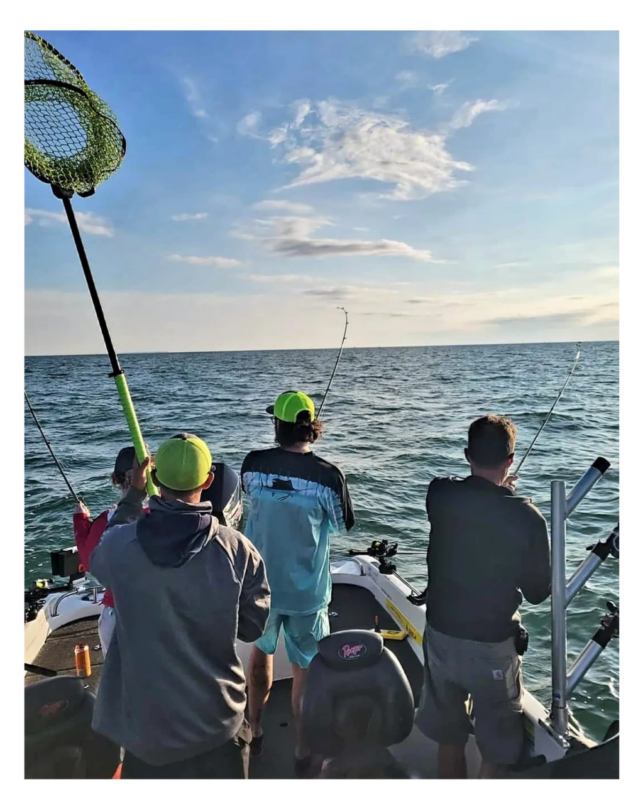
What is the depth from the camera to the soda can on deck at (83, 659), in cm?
386.5
